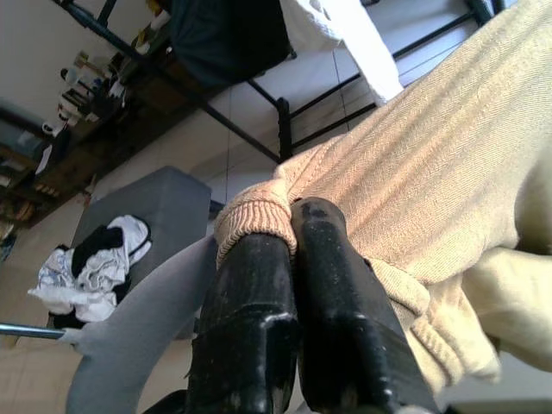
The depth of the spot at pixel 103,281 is 37.3 in.
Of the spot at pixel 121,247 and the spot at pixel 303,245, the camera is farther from the spot at pixel 121,247.
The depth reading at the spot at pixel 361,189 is 4.4 in.
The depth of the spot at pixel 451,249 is 4.3 in.
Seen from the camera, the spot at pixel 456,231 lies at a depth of 4.4 in.
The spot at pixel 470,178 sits 4.4 in from the camera.
